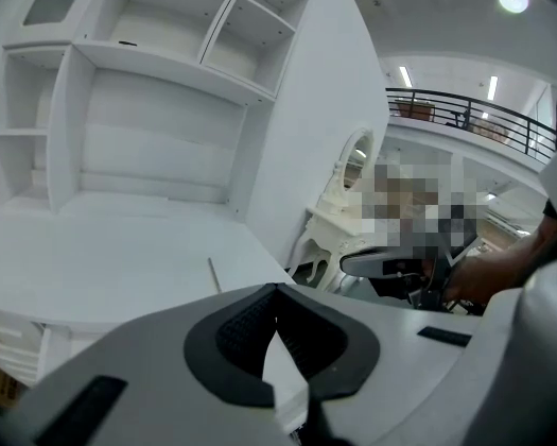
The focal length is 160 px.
Q1. Need depth of the stick near (214, 275) from the camera. Report lengths in cm. Return JSON.
A1. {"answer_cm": 37.1}

Q2. At what distance from the camera does the point at (213, 86) appear, in cm? Return JSON.
A2. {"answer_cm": 44.4}

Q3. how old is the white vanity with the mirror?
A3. Can't tell its age from a photo.

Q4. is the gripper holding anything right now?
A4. No, the black jaws look empty.

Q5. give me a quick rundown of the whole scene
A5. Wide-angle view of a white desk with a shelf hutch above it, with a thin stick lying on the desktop. To the right there's an ornate white vanity with a mirror, a pixelated area, and someone's arm near a dark handheld device. An upper level with a dark railing and ceiling lights is in the background.

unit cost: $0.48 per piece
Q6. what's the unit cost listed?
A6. $0.48 per piece

